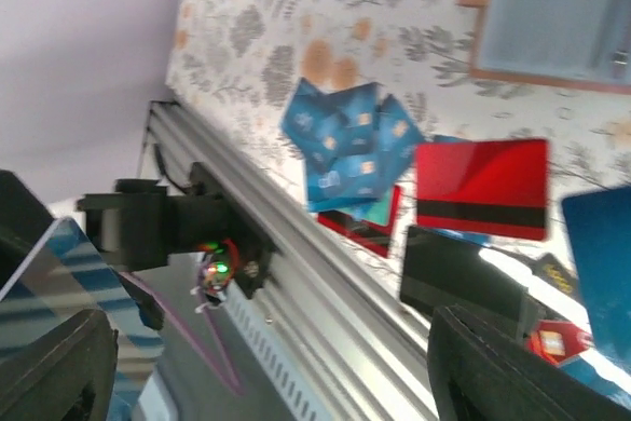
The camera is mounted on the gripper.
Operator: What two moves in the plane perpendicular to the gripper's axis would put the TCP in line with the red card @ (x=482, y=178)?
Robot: 119 millimetres right / 51 millimetres down
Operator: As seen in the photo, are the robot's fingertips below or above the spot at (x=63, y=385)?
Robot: above
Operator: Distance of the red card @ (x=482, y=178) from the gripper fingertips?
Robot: 215 millimetres
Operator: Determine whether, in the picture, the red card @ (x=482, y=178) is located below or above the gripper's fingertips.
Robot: above
